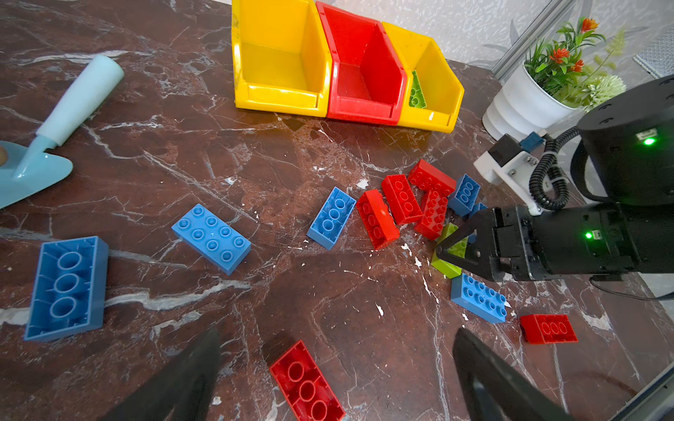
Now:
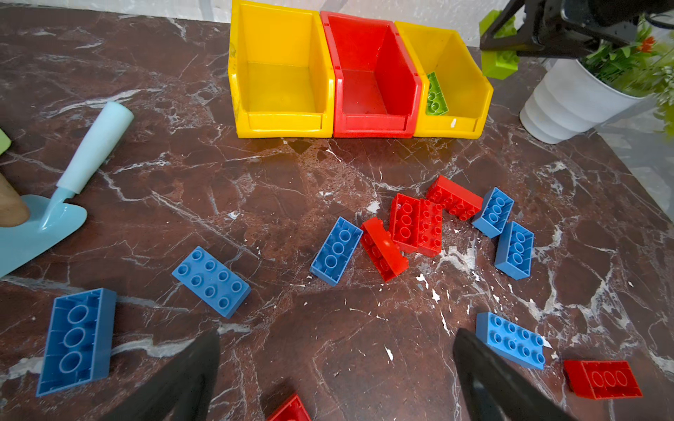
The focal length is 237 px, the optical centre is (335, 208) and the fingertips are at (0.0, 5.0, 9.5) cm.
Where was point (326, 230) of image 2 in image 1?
[321, 201]
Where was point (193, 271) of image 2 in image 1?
[194, 226]
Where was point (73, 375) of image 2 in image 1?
[64, 322]
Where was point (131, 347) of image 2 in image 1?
[126, 300]
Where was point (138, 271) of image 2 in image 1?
[131, 227]
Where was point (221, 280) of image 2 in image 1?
[224, 236]
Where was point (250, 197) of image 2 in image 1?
[246, 165]
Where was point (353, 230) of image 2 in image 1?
[347, 200]
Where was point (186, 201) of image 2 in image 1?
[181, 164]
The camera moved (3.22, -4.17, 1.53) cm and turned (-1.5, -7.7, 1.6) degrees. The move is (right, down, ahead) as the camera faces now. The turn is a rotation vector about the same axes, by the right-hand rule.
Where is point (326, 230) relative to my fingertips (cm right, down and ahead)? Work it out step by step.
Match in image 1: (321, 201)
Lens distortion: small
Corrected for the turn = (321, 201) rotated by (1.5, 7.7, -1.6) degrees = (353, 195)
Parallax in y = 195 − 230 = -35 px
Pixels from centre = 195 − 208 = -13 px
Depth = (focal length × move down − pixels from centre × move ahead) / parallax = (237 × (-4.17) − (-13) × 1.53) / (-35) = (-988.29 − (-19.89)) / (-35) = -968.4 / (-35) = 27.7 cm
Right of the camera ≈ -1.0 cm
Down from the camera ≈ 2.4 cm
From the fingertips = (right, down, depth) − fingertips = (-1.0, 2.4, 27.7) − (0.0, 5.0, 9.5) = (-1.0, -2.6, 18.2) cm
Between the fingers? no
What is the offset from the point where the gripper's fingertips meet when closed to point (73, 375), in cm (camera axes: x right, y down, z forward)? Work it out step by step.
Match in image 1: (64, 322)
Lens distortion: small
Corrected for the turn = (64, 322) rotated by (1.5, 7.7, -1.6) degrees = (133, 307)
Parallax in y = 307 − 375 = -68 px
Pixels from centre = 307 − 208 = 99 px
Depth = (focal length × move down − pixels from centre × move ahead) / parallax = (237 × (-4.17) − 99 × 1.53) / (-68) = (-988.29 − 151.47) / (-68) = -1139.76 / (-68) = 16.8 cm
Right of the camera ≈ -18.7 cm
Down from the camera ≈ 11.1 cm
From the fingertips = (right, down, depth) − fingertips = (-18.7, 11.1, 16.8) − (0.0, 5.0, 9.5) = (-18.7, 6.1, 7.3) cm
Between the fingers? no
